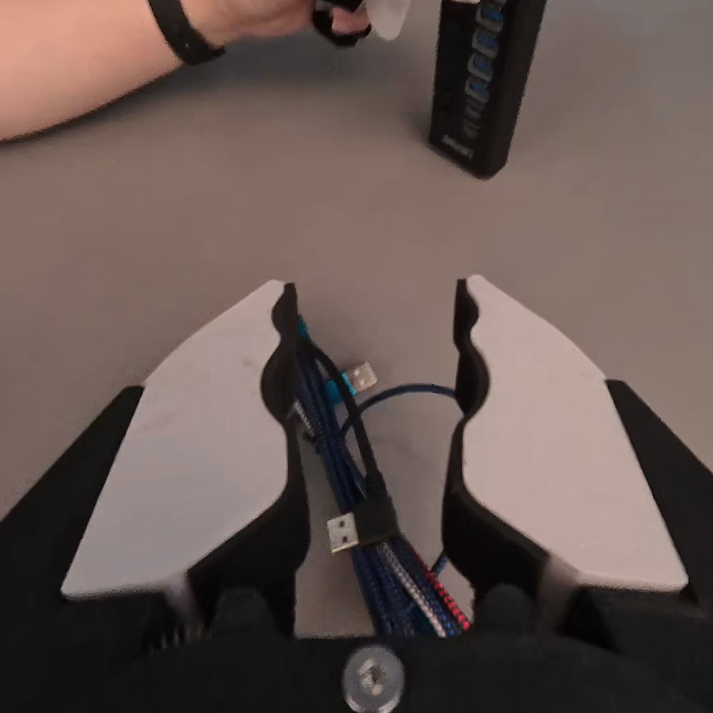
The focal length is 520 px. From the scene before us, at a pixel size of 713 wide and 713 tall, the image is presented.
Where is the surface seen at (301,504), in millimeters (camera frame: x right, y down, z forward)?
(-7, 20, 77)

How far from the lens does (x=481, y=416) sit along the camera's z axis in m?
0.086

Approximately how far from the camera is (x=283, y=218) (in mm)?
328

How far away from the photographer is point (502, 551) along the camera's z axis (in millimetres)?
70

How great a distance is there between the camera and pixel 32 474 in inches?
11.06

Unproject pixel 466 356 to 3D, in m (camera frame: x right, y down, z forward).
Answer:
(0.022, 0.000, 0.100)

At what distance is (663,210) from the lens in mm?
293

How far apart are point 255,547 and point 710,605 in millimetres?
55

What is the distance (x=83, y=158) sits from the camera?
1.218 feet

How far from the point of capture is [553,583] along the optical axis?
6.5cm

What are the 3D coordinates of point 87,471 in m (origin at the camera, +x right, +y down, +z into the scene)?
(-0.039, 0.016, 0.080)

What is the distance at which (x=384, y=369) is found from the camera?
27.8 centimetres

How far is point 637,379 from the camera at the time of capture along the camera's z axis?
0.842 feet
